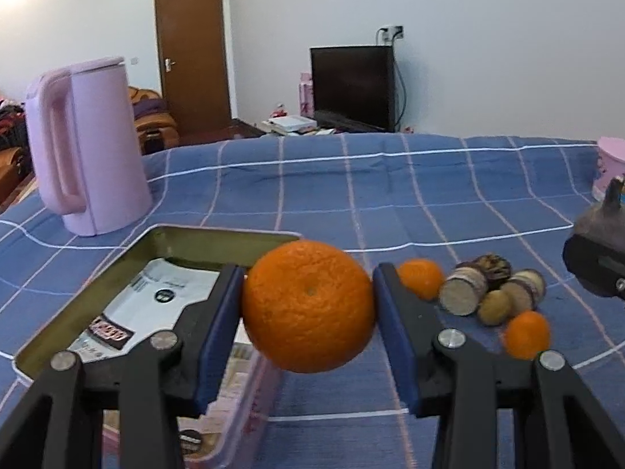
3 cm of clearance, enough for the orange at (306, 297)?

No

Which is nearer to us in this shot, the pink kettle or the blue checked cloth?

blue checked cloth

